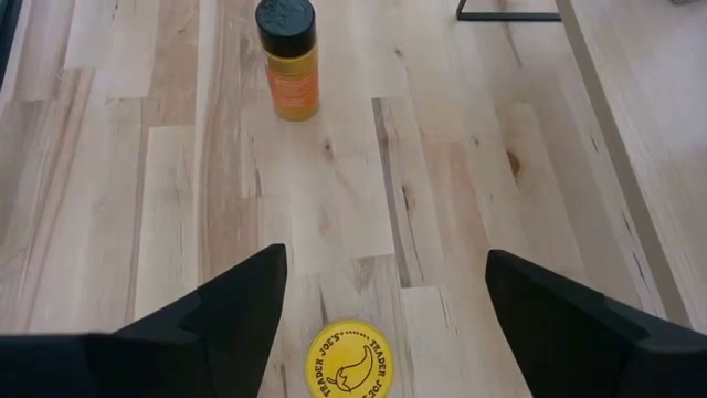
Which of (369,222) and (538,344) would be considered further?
(369,222)

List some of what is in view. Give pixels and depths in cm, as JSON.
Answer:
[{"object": "yellow-lidded jar", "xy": [352, 362], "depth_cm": 19.2}]

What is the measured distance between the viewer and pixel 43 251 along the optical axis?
0.302 m

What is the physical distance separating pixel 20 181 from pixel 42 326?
0.440 ft

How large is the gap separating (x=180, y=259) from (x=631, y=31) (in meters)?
0.382

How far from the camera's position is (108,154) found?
0.336 metres

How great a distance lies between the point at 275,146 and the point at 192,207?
9.6 centimetres

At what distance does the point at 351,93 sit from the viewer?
0.380 m

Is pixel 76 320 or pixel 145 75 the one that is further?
pixel 145 75

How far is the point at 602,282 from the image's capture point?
0.332 meters

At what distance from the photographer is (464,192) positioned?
0.351 meters

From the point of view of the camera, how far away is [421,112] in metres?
0.378

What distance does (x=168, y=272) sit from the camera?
30.5cm

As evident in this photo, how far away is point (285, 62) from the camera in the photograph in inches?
11.10

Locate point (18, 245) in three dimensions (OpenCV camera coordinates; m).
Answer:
(-0.288, 0.038, 0.303)

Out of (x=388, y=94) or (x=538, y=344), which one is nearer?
(x=538, y=344)

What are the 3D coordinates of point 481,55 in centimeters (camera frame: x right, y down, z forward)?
(14.6, -16.8, 41.1)

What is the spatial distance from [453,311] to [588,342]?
10.19 inches
